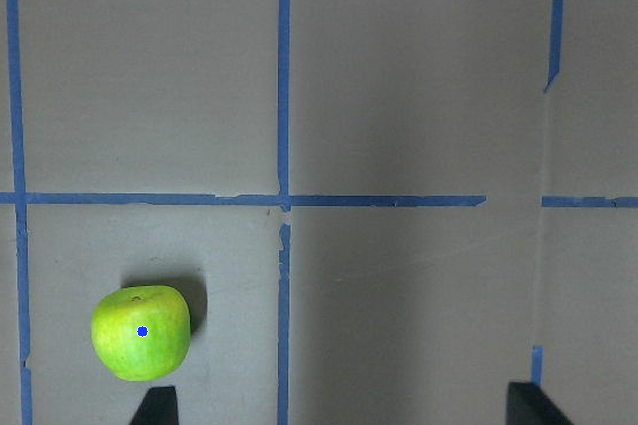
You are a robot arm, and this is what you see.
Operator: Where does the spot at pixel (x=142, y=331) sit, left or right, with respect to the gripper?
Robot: left
